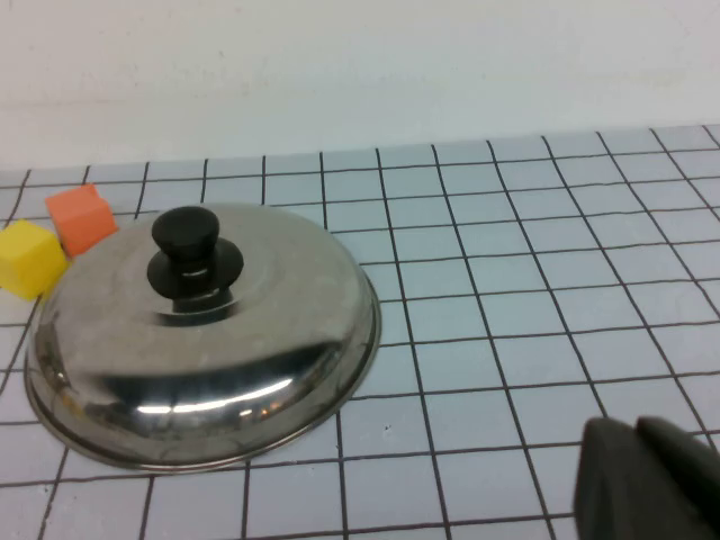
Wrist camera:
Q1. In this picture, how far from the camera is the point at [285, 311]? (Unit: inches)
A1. Approx. 15.5in

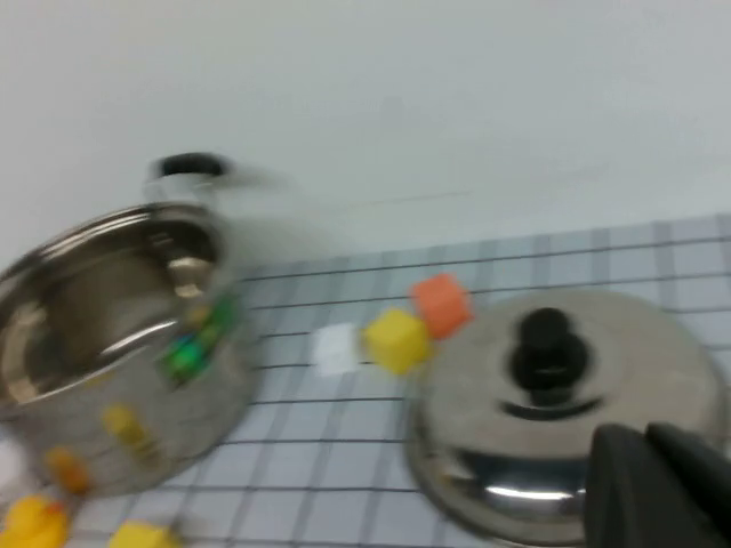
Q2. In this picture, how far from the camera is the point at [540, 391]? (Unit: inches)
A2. Approx. 17.5in

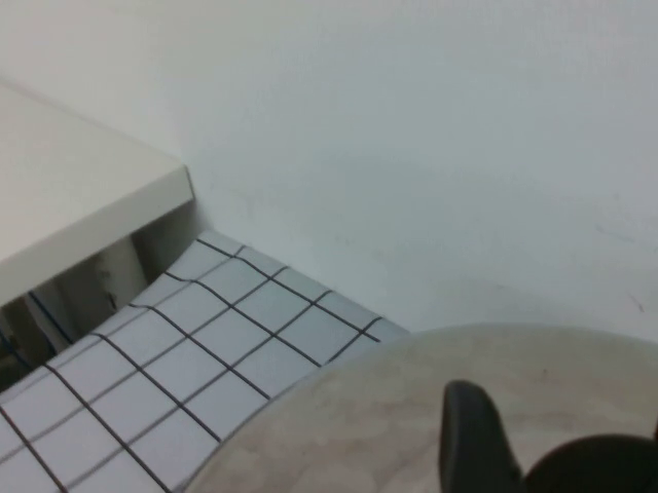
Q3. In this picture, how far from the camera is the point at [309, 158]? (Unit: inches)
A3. Approx. 15.1in

